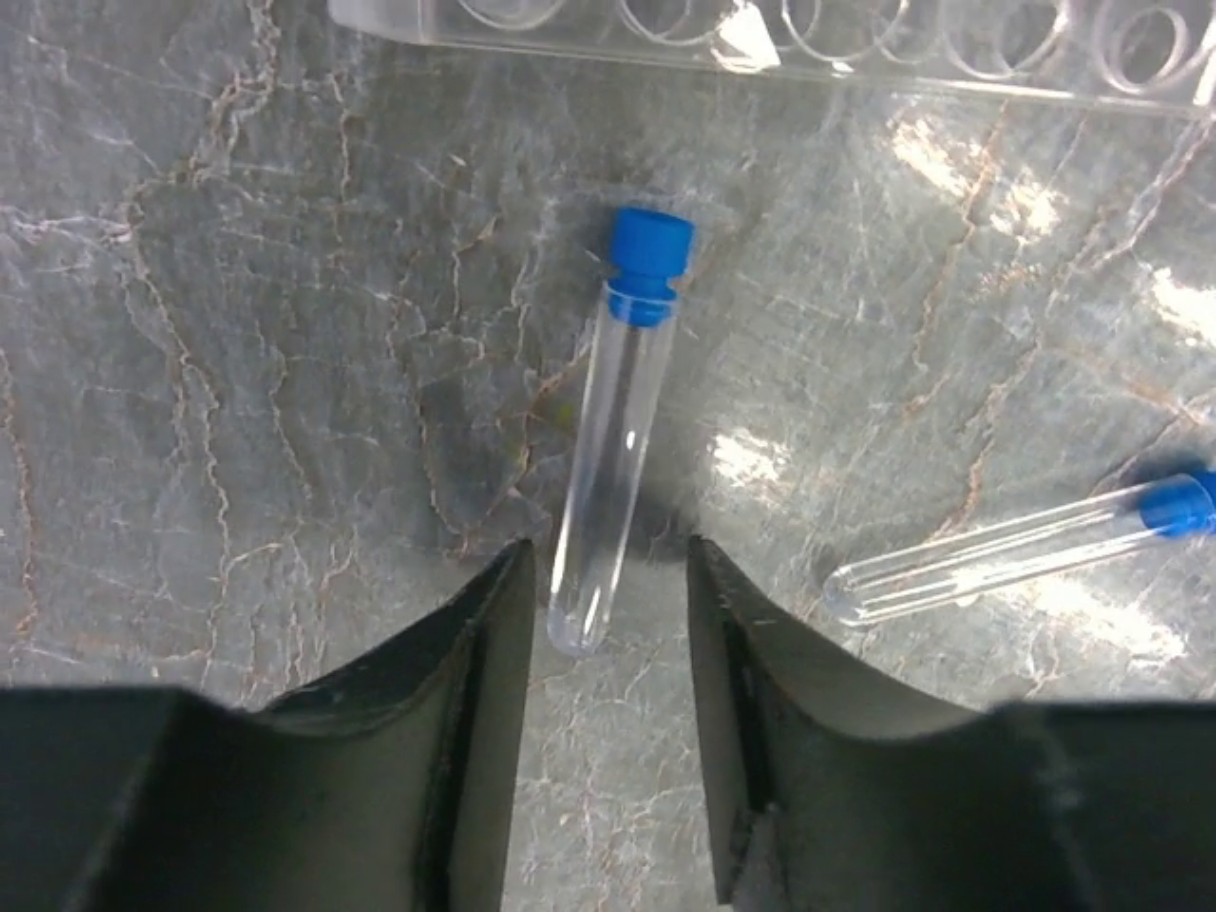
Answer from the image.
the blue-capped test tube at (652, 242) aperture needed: 1.3 centimeters
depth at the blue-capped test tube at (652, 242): 11.6 centimeters
